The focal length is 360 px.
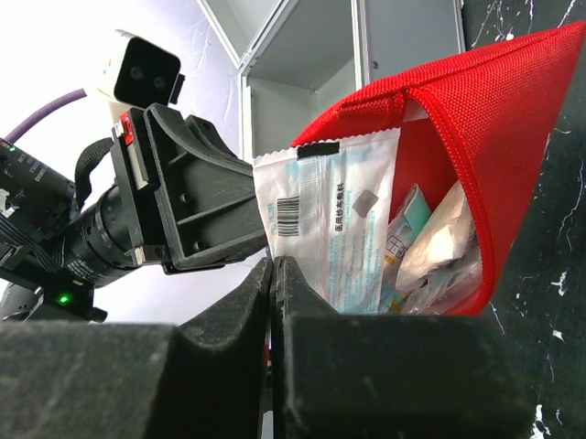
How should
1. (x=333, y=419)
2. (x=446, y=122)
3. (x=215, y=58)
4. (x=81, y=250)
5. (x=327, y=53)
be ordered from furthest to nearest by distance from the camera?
1. (x=215, y=58)
2. (x=327, y=53)
3. (x=81, y=250)
4. (x=446, y=122)
5. (x=333, y=419)

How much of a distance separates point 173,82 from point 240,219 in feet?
0.408

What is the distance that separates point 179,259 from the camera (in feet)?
0.641

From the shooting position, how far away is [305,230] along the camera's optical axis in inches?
5.62

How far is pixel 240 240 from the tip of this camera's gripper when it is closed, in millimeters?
46

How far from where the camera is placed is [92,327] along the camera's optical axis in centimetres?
3.3

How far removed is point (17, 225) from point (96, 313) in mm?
82

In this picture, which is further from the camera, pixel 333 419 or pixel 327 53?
pixel 327 53

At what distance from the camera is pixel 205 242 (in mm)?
203

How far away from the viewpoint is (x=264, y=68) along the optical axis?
463mm

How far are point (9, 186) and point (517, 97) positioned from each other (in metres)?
0.263

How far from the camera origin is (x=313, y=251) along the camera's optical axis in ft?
0.482

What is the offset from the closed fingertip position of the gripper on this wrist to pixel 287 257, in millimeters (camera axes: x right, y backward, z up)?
(6, 8, 3)

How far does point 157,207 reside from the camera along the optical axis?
0.215 meters

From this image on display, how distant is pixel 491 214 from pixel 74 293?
0.265 m

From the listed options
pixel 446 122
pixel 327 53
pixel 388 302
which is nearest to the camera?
pixel 446 122

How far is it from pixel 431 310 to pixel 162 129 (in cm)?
18.4

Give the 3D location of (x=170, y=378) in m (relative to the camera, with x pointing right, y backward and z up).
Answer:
(-0.013, -0.038, -0.016)

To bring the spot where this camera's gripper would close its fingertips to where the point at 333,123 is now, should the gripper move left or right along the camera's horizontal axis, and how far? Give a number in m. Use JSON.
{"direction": "right", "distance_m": 0.023}

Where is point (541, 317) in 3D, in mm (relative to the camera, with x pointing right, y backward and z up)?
(172, -247, -66)

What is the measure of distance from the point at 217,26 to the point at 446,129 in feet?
1.456

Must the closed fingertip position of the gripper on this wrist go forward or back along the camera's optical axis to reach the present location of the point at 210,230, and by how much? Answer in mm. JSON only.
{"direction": "forward", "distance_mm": 53}

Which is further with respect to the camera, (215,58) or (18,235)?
(215,58)

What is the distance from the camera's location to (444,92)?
12.4 cm

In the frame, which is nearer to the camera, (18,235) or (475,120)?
(475,120)

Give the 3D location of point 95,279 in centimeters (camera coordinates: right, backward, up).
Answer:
(-14.3, -25.9, -4.1)

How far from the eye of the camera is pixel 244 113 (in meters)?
0.473
